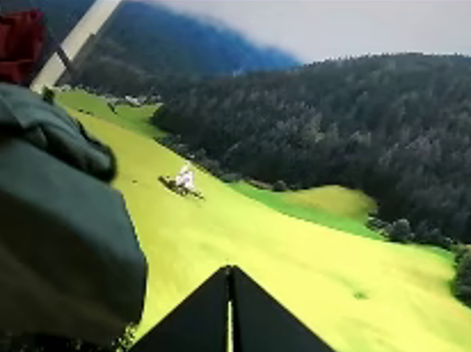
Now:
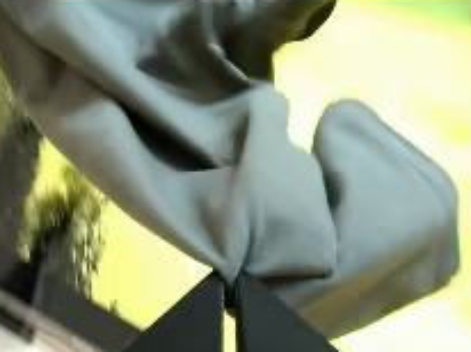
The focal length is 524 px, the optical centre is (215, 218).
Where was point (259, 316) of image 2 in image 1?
on the gripper
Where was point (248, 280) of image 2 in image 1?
on the gripper
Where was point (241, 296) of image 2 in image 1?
on the gripper
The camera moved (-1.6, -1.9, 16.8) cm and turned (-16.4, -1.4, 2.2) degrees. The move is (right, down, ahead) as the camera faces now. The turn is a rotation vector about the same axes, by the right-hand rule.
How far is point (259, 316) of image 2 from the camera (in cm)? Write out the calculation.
Same point in image 1: it moves with the camera, so can't triangulate
Estimated depth ≈ 12.7 cm
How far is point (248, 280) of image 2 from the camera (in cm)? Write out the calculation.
Same point in image 1: it moves with the camera, so can't triangulate
Estimated depth ≈ 15.1 cm
